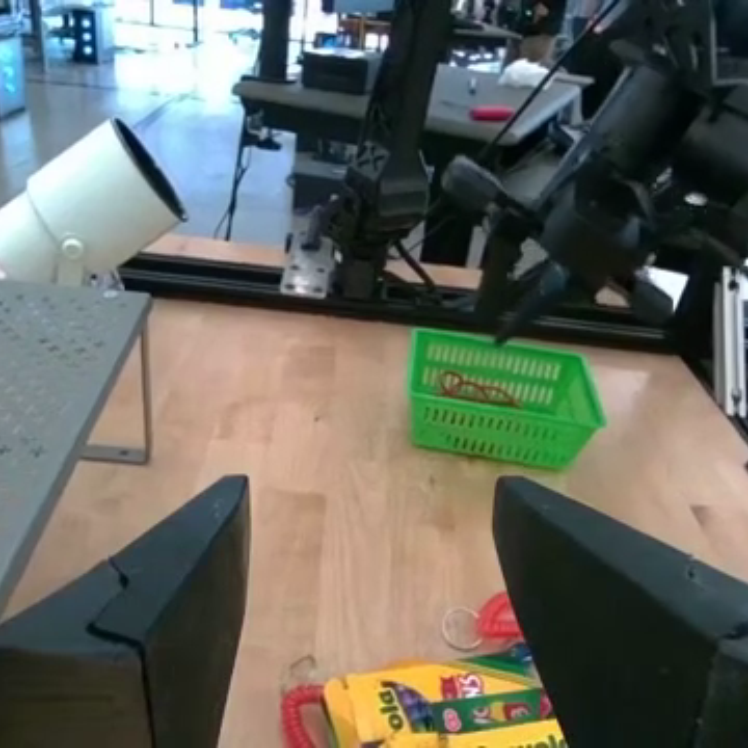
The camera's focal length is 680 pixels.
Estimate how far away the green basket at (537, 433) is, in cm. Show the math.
Physical span: about 16.1 cm
Edges: (411, 385), (603, 418)
Span in pixels = sqrt((603 - 411)^2 + (418 - 385)^2) = 195 px
Distance = focal length * physical span / span in pixels = 680 * 16.1 / 195 = 56.1 cm
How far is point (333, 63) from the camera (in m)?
1.061
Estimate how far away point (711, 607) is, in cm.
6.3
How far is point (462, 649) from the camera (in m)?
0.390
